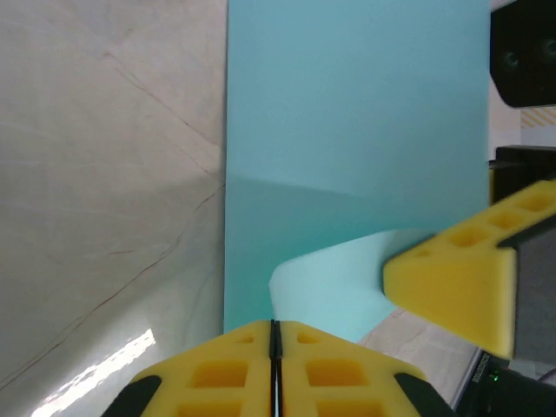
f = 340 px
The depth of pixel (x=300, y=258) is 5.5 inches.
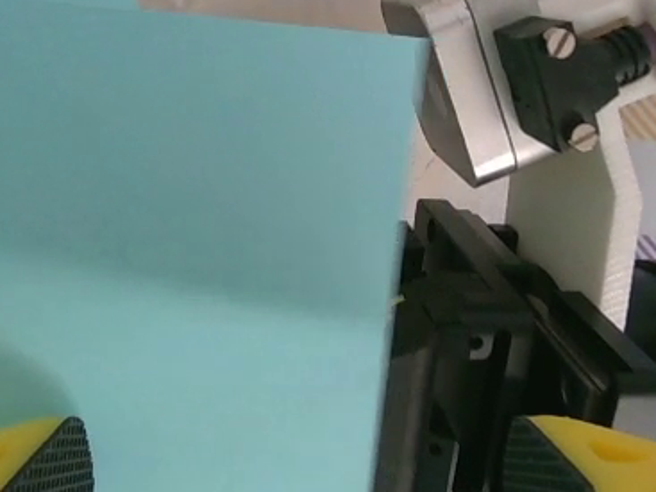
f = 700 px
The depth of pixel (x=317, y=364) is 3.6 inches.
